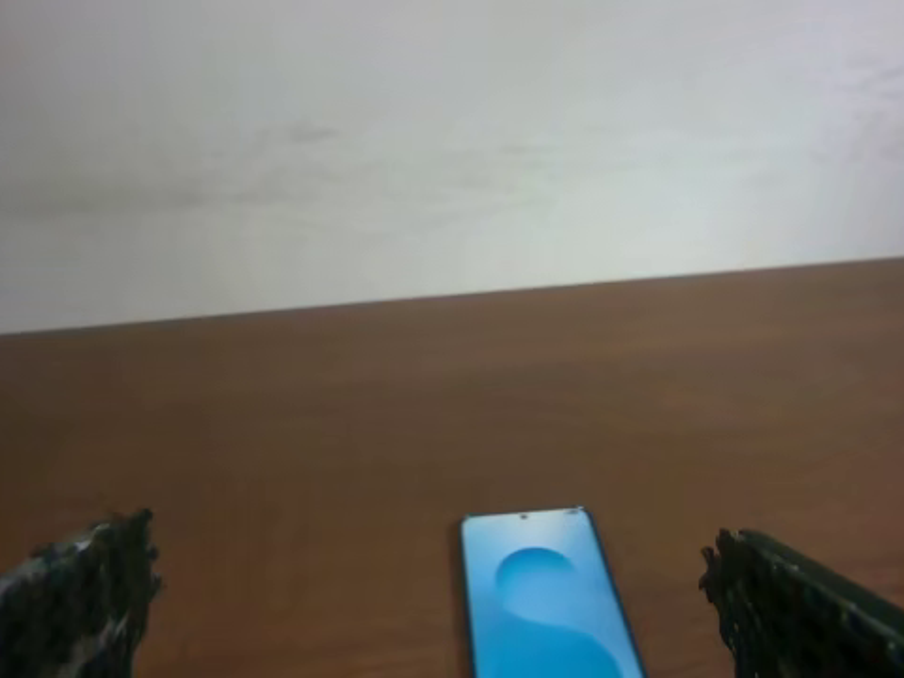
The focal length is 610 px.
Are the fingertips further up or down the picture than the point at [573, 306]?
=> down
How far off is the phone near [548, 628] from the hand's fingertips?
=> about 0.22 metres
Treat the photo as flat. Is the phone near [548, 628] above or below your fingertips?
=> below
